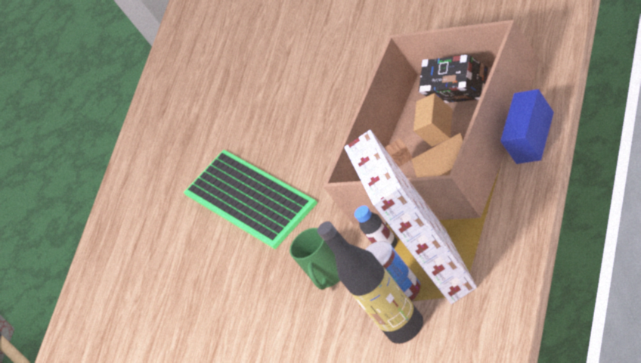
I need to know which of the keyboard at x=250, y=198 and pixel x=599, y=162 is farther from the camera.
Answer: pixel x=599, y=162
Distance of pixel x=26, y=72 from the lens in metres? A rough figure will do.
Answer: 6.3m
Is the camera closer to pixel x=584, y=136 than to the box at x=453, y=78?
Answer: no
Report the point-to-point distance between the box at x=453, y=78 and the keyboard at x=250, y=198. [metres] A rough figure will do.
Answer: 0.5m
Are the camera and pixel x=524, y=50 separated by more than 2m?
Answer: yes
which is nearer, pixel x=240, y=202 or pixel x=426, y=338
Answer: pixel x=426, y=338
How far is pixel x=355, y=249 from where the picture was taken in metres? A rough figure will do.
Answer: 3.4m
